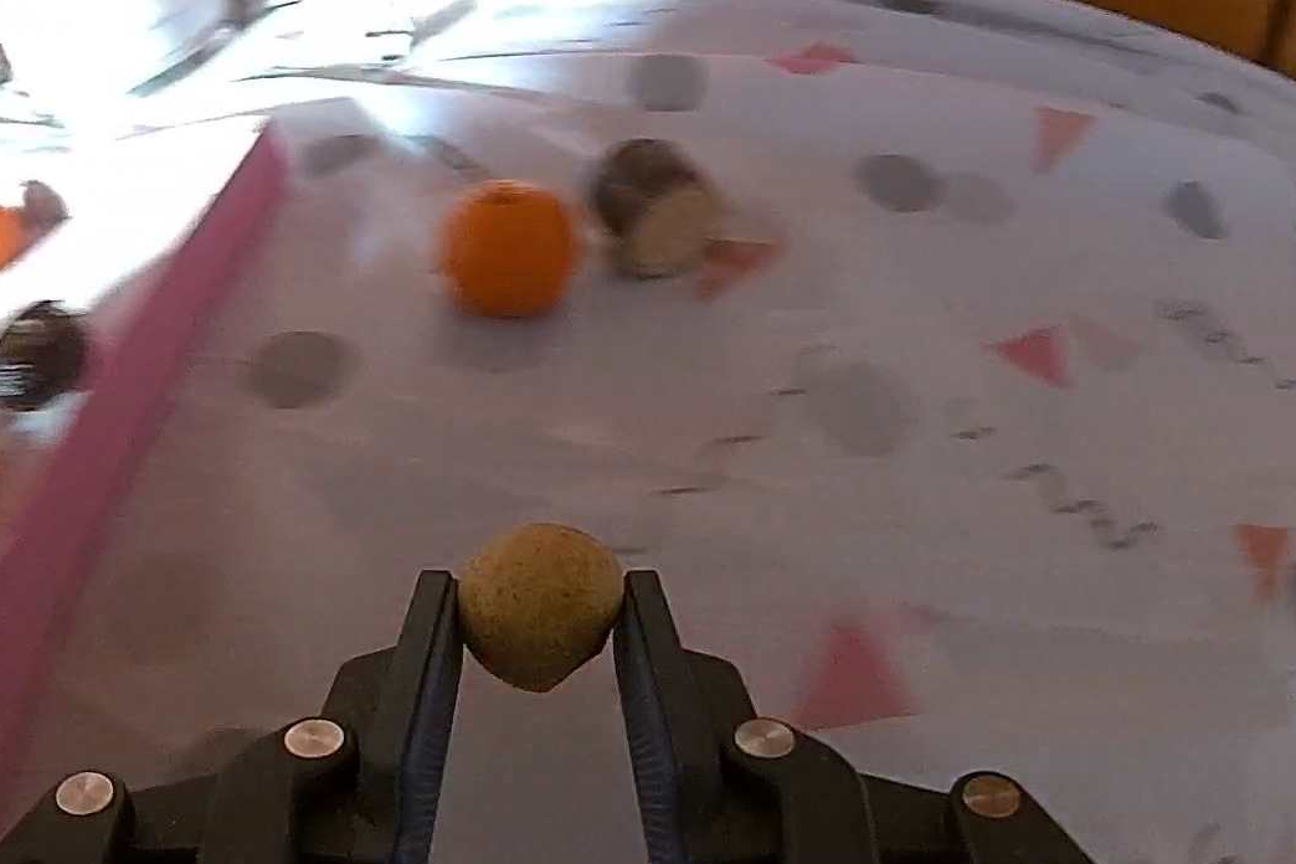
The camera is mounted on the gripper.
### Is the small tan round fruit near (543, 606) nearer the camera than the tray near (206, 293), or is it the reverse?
the small tan round fruit

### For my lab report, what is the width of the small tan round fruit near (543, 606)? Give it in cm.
2.6 cm

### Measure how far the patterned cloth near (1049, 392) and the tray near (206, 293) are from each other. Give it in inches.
10.3 in

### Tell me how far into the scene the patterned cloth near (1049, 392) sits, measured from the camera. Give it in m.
0.184 m

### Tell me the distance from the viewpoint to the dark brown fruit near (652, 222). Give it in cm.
21.0 cm

